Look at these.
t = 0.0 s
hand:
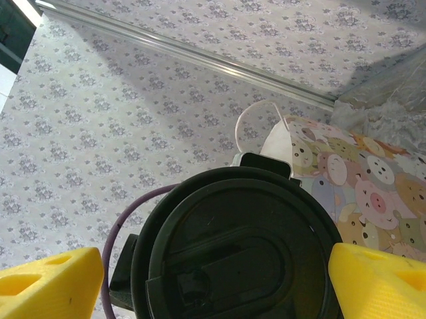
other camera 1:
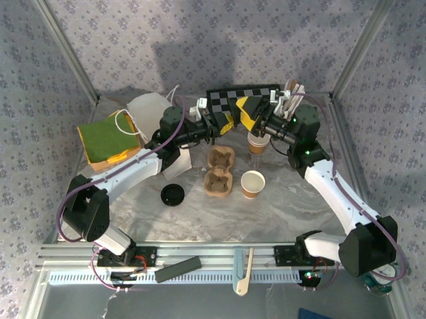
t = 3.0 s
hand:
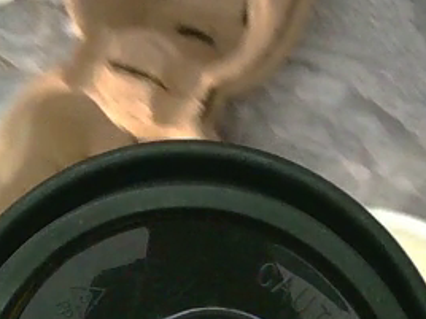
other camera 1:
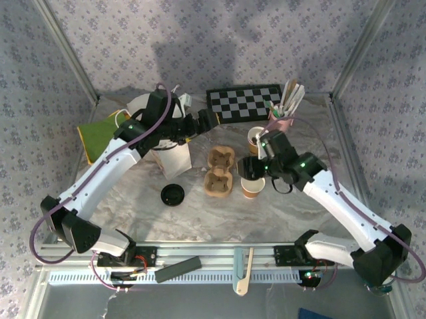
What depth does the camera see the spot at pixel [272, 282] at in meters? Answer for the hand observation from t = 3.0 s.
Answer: About 0.089m
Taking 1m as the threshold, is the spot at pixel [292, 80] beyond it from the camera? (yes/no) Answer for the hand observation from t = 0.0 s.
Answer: No
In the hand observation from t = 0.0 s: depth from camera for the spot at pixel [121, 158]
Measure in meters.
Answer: About 0.764m
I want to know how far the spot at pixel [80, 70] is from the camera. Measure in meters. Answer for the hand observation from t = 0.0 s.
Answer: About 0.781m
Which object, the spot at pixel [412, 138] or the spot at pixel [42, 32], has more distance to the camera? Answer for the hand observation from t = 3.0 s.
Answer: The spot at pixel [42, 32]
